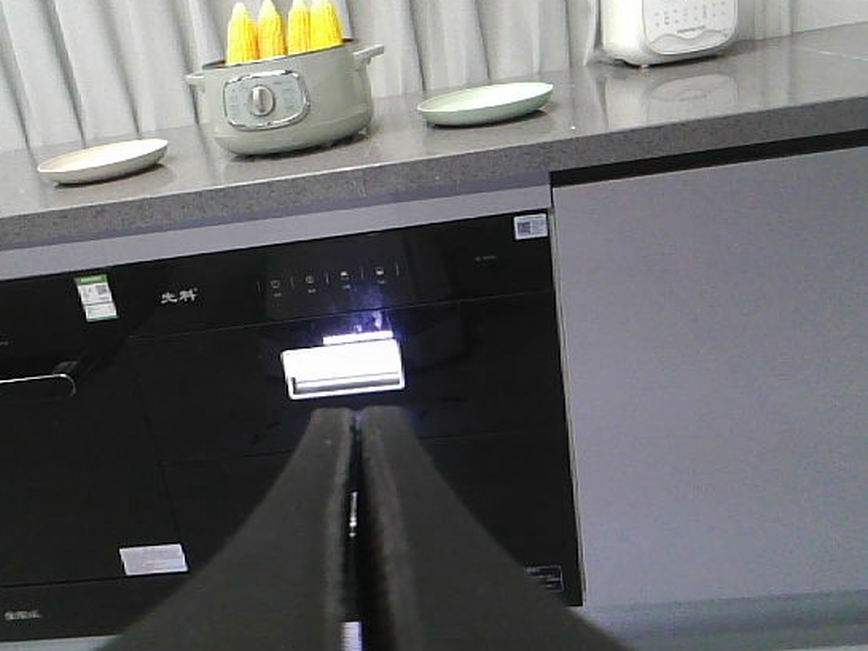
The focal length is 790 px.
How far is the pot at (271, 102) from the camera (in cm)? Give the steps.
Actual span ≈ 23.2 cm
Edges: (208, 113), (369, 87)
Span in pixels = √((369 − 208)² + (113 − 87)²) = 163 px
Distance = focal length × actual span / span in pixels = 790 × 23.2 / 163 = 112.4 cm
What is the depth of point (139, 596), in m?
1.261
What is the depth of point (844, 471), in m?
1.077
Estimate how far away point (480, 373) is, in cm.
107.2
